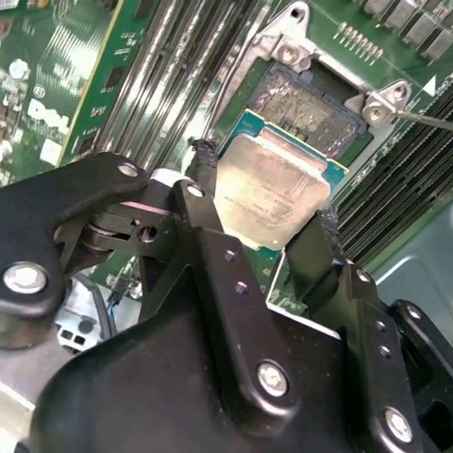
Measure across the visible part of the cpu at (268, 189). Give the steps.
Actual size ≈ 4.3 cm
Edge pixels: (218, 159), (311, 215)
Size in pixels = √((311 - 218)² + (215 - 159)²) = 109 px
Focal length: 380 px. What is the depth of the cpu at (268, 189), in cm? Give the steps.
Distance from the camera = focal length × actual size / size in pixels = 380 × 4.3 / 109 = 15.0 cm
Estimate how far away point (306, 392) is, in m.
0.072
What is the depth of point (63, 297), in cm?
6.4
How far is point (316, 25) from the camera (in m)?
0.150
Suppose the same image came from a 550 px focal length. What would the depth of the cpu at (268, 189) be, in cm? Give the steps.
Distance from the camera = focal length × actual size / size in pixels = 550 × 4.3 / 109 = 21.7 cm
